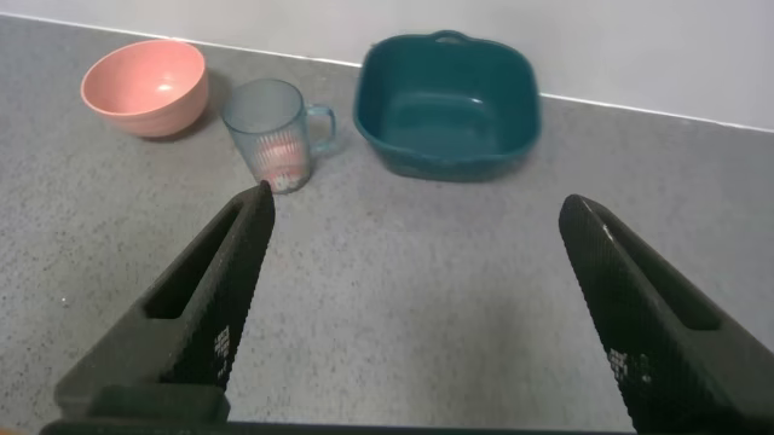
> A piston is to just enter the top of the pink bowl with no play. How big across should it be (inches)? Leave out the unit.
5.4
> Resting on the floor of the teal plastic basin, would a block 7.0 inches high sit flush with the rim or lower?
No
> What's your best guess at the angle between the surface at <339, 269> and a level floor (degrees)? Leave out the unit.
0
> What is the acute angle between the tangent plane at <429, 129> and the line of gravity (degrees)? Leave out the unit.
88
